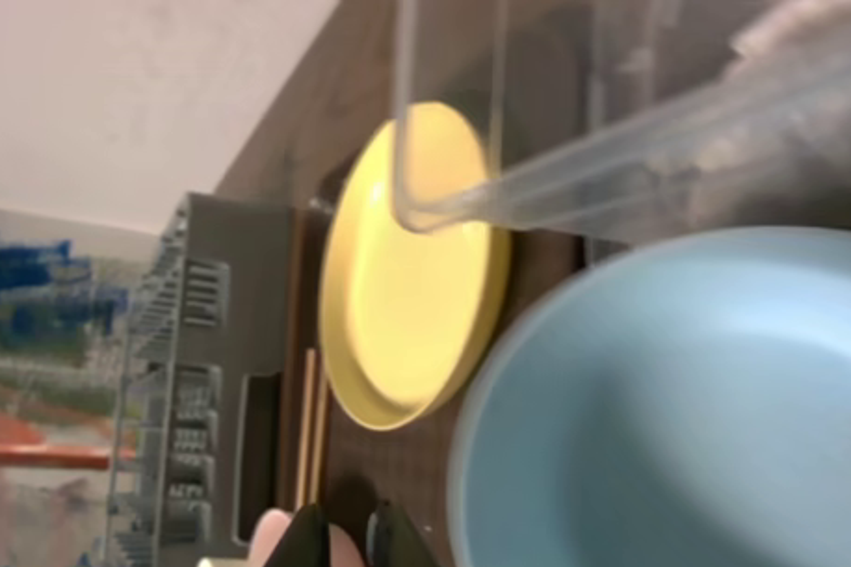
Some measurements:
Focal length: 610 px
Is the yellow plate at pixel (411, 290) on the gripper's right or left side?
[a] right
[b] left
[a] right
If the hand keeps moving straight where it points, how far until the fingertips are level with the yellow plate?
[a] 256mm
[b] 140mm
[a] 256mm
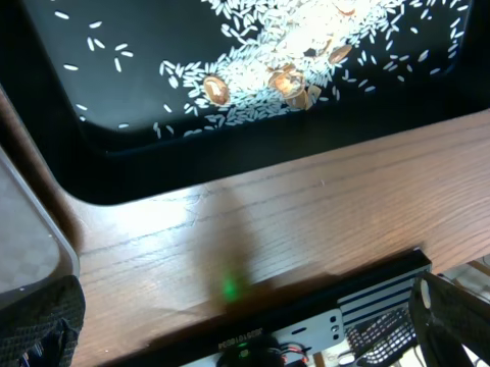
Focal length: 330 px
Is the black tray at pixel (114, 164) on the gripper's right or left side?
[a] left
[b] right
[a] left
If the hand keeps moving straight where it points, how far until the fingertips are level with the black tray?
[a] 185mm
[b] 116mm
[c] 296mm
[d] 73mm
[b] 116mm
